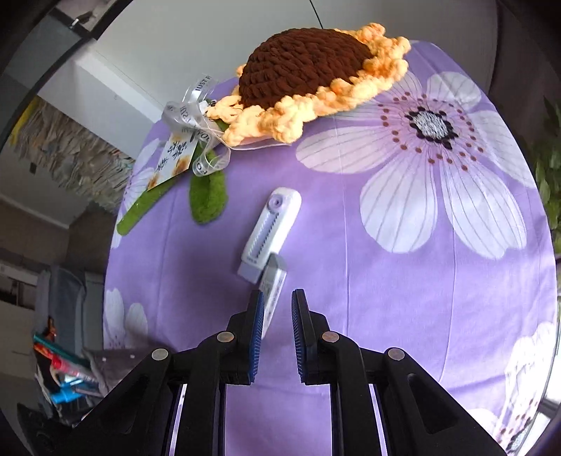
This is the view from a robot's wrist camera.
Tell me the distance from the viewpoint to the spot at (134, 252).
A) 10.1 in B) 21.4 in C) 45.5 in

A

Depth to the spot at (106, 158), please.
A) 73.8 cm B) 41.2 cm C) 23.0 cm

A

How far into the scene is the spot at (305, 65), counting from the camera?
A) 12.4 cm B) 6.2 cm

A

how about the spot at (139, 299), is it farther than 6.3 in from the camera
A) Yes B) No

A

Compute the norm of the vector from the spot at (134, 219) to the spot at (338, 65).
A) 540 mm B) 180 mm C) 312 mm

C

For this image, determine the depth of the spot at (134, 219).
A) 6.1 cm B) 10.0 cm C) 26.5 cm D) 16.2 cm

C

